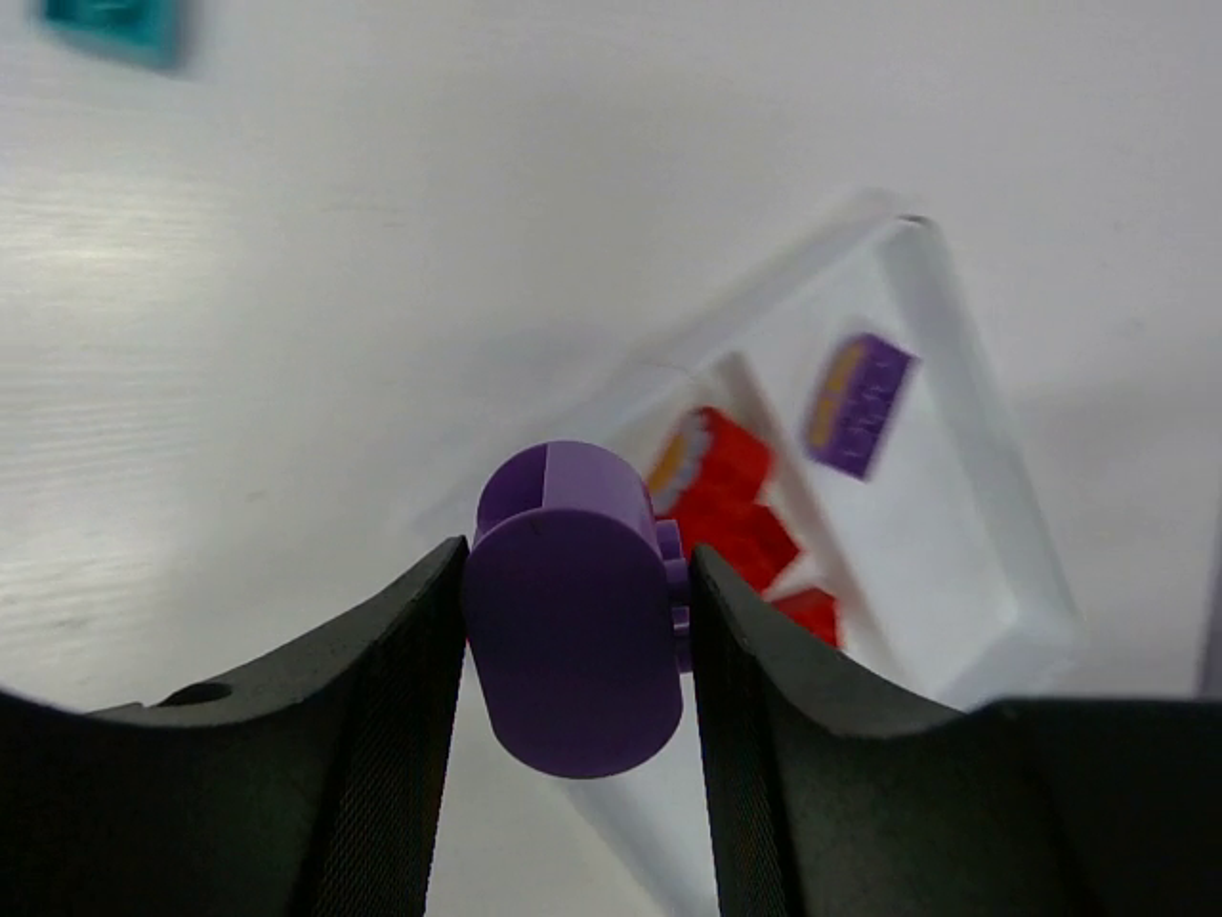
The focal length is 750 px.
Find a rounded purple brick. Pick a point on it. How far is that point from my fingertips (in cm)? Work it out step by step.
Where the fingertips would meet: at (578, 552), depth ≈ 14.9 cm
Rounded purple brick: at (569, 669), depth ≈ 13.6 cm
Forward = object depth − fingertip depth = 13.6 − 14.9 = -1.3 cm
Right of the fingertips ≈ -0.1 cm
Down from the fingertips ≈ 2.0 cm
Total distance = √(forward² + right² + down²) = √((-1.3)² + (-0.1)² + 2.0²) = 2.4 cm
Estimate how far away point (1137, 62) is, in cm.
40.8
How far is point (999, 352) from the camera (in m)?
0.406
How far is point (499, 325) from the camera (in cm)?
29.7
